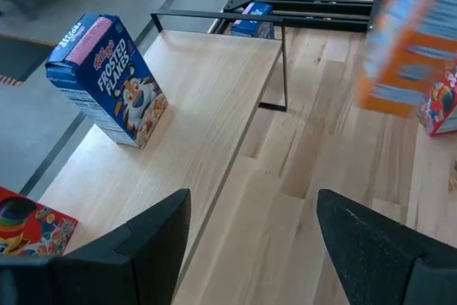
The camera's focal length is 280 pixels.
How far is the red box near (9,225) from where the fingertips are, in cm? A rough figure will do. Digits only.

22

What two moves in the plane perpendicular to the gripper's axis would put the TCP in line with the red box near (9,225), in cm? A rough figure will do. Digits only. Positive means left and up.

[19, -7]

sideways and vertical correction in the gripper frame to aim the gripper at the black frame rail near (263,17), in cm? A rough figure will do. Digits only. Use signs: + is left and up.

[-3, 11]

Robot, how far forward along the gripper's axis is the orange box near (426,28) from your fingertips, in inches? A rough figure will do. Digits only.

4

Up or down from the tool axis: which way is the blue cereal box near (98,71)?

up

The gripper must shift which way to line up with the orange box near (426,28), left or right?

right

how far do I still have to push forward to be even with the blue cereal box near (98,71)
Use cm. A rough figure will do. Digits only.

15

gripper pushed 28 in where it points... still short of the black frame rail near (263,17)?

No.

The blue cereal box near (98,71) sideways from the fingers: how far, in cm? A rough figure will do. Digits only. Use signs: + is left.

13

